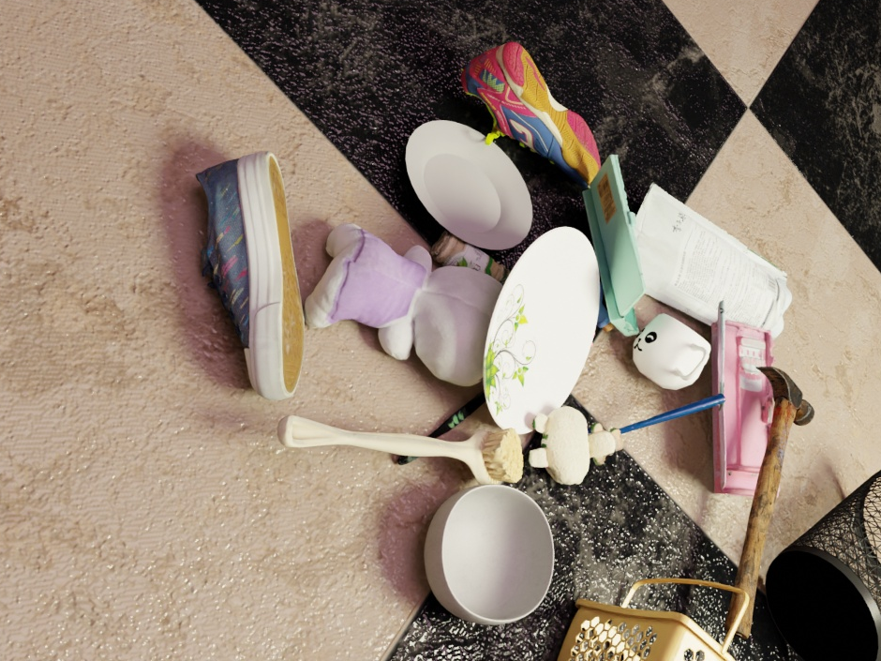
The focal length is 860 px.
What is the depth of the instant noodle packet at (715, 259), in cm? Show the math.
Opposite edges: (633, 224), (783, 327)
Real size parallel to the image plane ≈ 25.2 cm
Size in the image = √((783 - 633)² + (327 - 224)²) = 182 px
Depth = focal length · real size / size in the image = 860 · 25.2 / 182 = 119.1 cm
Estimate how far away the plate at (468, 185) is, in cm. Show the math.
Opposite edges: (416, 128), (522, 241)
Real size parallel to the image plane ≈ 17.9 cm
Size in the image = √((522 - 416)² + (241 - 128)²) = 155 px
Depth = focal length · real size / size in the image = 860 · 17.9 / 155 = 99.3 cm
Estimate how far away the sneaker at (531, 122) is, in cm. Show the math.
Opposite edges: (481, 54), (590, 184)
Real size parallel to the image plane ≈ 21.0 cm
Size in the image = √((590 - 481)² + (184 - 54)²) = 170 px
Depth = focal length · real size / size in the image = 860 · 21.0 / 170 = 106.2 cm
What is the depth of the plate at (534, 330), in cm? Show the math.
Opposite edges: (573, 227), (506, 428)
Real size parallel to the image plane ≈ 23.0 cm
Size in the image = √((573 - 506)² + (428 - 227)²) = 212 px
Depth = focal length · real size / size in the image = 860 · 23.0 / 212 = 93.3 cm
